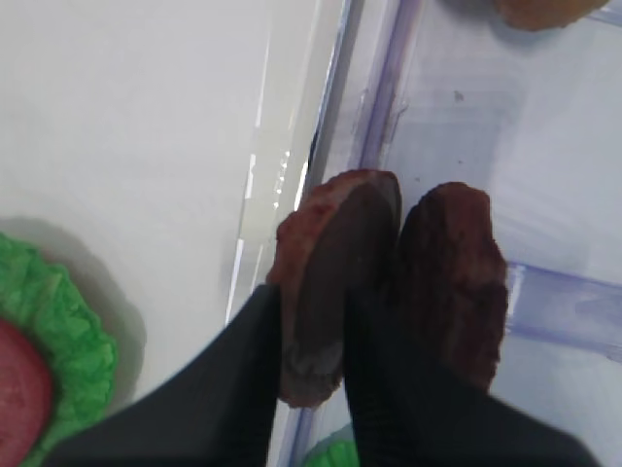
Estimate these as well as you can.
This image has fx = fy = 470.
Say how far the spot at (514, 403) is from the spot at (583, 334). (Unit: meters) Leave out the unit. Answer: 0.05
Distance of the spot at (497, 196) from the lens (meters)? Leave out the unit. Answer: 0.22
What's the front-to-back distance from the spot at (430, 368) to the spot at (149, 119), relative to the camera (meters)? Leave out the unit. Answer: 0.13
Guess how far the spot at (110, 426) is from the lens. (Unit: meters) Leave out the unit. Answer: 0.06
